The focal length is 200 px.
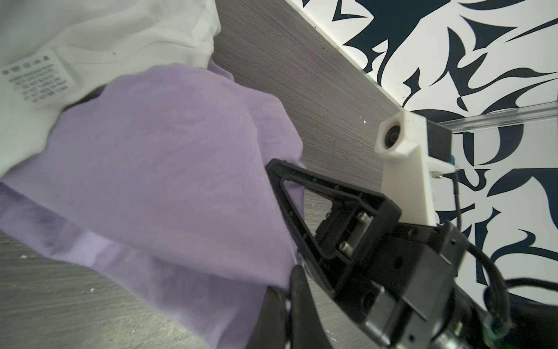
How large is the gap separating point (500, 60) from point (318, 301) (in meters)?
0.629

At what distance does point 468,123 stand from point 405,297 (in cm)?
83.3

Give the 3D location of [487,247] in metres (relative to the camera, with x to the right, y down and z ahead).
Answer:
(0.610, 0.228, 0.587)

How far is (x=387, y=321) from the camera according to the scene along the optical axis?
8.9cm

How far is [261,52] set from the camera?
0.979 feet

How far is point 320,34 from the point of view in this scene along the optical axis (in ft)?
1.274

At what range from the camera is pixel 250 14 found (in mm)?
289

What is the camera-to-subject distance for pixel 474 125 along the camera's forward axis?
0.658m

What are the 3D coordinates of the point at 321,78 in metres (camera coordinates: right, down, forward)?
(0.071, -0.163, 0.387)

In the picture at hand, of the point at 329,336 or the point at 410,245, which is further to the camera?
the point at 329,336

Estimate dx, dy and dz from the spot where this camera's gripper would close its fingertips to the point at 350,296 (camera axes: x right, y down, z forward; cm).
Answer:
(3.5, 1.4, 1.0)

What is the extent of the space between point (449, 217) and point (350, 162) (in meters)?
0.511

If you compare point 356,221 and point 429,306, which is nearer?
point 429,306

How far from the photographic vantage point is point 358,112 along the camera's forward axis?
18.16 inches

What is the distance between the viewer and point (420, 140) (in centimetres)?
14.7

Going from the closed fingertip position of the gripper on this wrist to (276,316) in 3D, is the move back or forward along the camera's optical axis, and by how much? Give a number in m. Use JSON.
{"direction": "back", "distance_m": 0.032}

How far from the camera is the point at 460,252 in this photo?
0.098 metres

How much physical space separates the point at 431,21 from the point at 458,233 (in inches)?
17.73

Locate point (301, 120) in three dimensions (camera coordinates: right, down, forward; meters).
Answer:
(0.029, -0.077, 0.350)

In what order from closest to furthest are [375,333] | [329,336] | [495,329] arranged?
[375,333], [495,329], [329,336]

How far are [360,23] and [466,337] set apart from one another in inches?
18.48

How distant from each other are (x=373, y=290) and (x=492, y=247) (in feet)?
2.518

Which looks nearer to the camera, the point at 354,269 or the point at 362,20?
the point at 354,269

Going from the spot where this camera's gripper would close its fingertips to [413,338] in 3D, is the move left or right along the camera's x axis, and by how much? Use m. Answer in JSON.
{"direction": "right", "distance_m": 0.058}

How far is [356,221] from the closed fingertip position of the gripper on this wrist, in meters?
0.063

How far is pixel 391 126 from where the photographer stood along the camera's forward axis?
0.169 meters

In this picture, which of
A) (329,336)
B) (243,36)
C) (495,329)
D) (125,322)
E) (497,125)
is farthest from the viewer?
(497,125)
